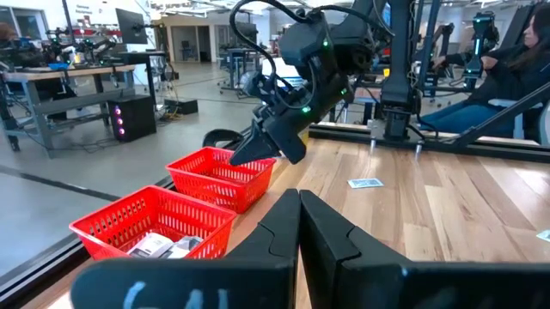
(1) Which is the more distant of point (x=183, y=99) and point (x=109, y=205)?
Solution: Point (x=183, y=99).
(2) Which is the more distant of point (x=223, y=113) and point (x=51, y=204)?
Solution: Point (x=223, y=113).
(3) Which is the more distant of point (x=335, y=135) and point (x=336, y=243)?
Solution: Point (x=335, y=135).
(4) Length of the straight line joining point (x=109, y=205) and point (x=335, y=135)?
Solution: 1.9 feet.
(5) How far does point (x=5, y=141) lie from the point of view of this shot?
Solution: 10.9 feet.
